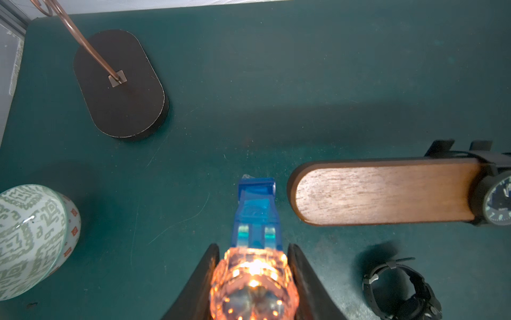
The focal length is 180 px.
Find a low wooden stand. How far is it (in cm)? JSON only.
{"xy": [384, 191], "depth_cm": 13.1}
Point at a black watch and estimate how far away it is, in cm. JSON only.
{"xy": [421, 307], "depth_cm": 20.8}
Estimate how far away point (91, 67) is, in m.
0.31
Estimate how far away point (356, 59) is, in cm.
34.0
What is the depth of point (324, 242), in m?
0.26
